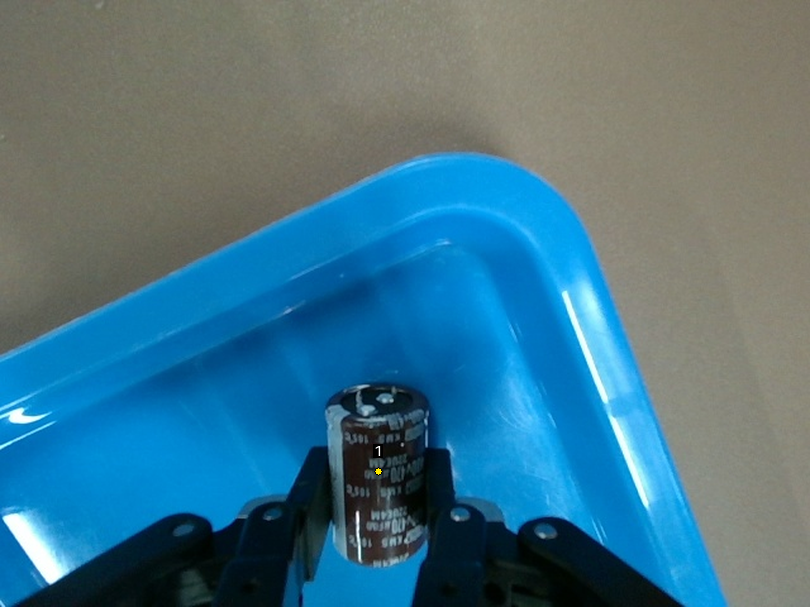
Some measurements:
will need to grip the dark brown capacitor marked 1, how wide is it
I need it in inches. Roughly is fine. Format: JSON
{"value_in": 1}
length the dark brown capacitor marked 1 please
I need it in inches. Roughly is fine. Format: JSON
{"value_in": 2}
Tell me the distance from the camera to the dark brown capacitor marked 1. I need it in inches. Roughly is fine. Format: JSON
{"value_in": 5}
